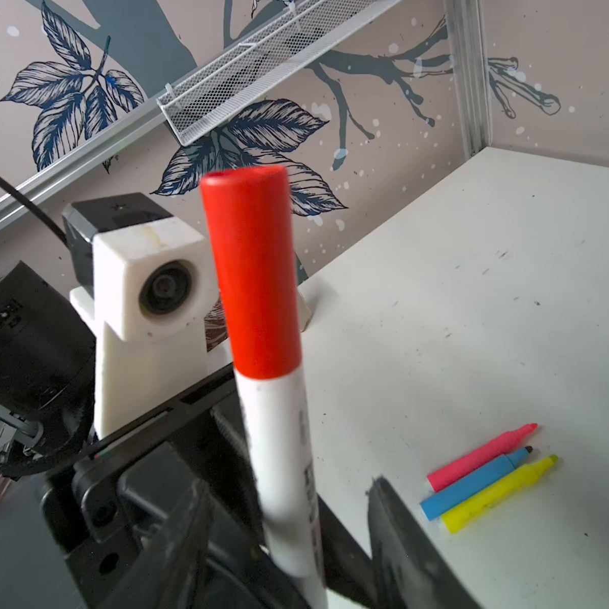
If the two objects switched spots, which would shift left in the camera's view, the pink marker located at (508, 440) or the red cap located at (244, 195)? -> the pink marker
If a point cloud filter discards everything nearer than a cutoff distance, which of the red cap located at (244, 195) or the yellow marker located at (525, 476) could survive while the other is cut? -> the yellow marker
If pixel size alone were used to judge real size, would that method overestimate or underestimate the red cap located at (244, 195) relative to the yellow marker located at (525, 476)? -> overestimate
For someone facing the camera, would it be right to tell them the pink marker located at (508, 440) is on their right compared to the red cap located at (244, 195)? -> no
